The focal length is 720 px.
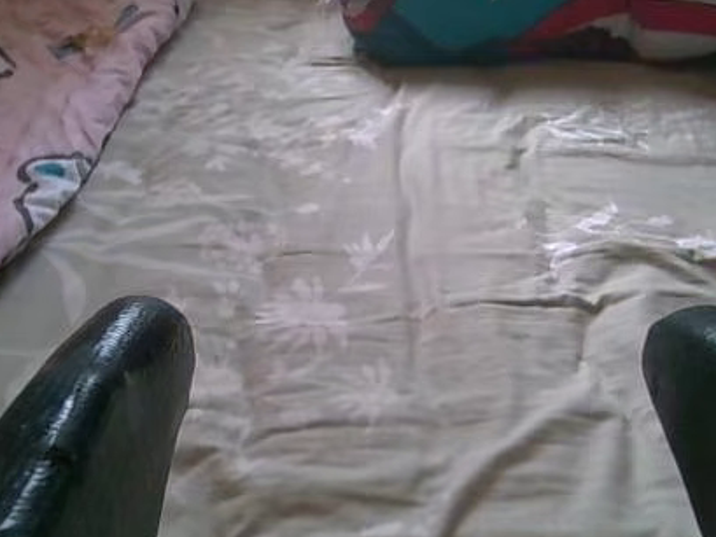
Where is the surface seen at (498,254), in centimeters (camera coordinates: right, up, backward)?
(13.0, 1.3, -65.9)

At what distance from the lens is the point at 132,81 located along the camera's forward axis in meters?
0.876

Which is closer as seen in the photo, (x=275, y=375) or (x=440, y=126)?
(x=275, y=375)

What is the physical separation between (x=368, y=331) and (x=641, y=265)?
0.271m

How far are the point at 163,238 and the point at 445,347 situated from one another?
29.2cm

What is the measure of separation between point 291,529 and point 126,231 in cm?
36.5

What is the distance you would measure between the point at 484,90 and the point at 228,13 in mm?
466

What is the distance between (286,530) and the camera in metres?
0.422

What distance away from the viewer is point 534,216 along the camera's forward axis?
2.328ft

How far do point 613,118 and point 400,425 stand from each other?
564mm

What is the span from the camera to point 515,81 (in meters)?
0.953

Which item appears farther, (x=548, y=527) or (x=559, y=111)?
(x=559, y=111)

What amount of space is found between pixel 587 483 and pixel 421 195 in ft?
1.209

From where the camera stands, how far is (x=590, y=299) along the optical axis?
1.992 ft

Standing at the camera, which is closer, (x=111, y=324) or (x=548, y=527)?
(x=111, y=324)

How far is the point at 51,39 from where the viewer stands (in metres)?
0.980

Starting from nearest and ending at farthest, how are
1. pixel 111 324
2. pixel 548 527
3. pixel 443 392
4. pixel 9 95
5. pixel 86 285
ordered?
pixel 111 324 → pixel 548 527 → pixel 443 392 → pixel 86 285 → pixel 9 95

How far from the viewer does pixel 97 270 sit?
0.625 meters

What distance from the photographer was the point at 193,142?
2.681 feet

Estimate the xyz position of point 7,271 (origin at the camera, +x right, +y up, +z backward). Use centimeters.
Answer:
(-30.6, -0.3, -61.3)

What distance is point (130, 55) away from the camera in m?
0.908

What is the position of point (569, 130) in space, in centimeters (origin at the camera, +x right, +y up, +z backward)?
(25.3, 16.6, -84.4)

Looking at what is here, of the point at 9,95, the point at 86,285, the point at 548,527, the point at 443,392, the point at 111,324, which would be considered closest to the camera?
the point at 111,324
